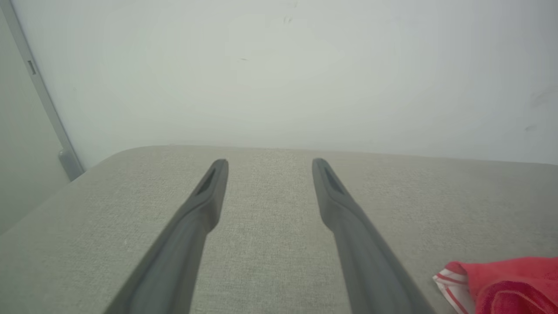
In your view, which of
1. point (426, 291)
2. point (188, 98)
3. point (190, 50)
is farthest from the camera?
point (188, 98)

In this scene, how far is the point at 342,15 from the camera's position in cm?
49.4

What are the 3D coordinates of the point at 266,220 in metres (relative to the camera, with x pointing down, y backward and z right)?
(0.092, -0.275, -0.015)

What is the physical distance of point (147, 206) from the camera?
29.6 cm

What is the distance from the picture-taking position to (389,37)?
1.669ft

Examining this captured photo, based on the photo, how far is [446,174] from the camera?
0.374 m

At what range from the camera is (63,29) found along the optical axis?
1.795 ft

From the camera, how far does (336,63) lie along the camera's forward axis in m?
0.543

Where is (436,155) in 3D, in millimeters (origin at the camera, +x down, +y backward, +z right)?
(20, -650, 488)

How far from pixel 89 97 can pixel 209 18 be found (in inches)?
18.04

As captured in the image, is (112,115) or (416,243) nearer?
(416,243)

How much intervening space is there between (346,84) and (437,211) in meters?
0.380

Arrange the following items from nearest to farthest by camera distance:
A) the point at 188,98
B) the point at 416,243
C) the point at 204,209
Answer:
the point at 204,209, the point at 416,243, the point at 188,98

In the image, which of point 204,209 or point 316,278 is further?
point 316,278

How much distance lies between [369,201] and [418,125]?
43.2 centimetres

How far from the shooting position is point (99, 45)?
561 mm

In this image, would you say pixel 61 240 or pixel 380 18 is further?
pixel 380 18

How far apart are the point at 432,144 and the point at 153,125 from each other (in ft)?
2.809

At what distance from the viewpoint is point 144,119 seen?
661mm

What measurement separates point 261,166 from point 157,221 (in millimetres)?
187

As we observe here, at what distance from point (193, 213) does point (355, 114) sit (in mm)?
599

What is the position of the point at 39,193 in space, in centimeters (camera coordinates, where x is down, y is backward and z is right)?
(14.1, -64.4, -75.9)

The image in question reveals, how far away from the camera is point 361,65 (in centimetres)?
54.3
